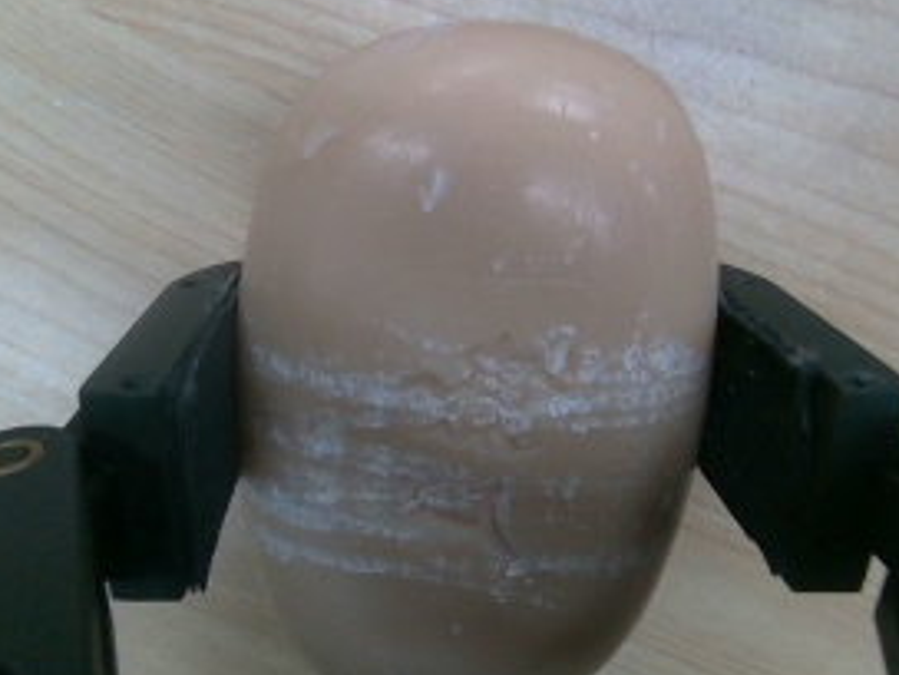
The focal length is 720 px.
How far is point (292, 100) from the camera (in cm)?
11.3
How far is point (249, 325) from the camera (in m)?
0.09
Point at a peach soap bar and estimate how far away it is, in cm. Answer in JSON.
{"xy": [477, 289], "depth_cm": 7.5}
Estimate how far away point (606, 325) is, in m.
0.08
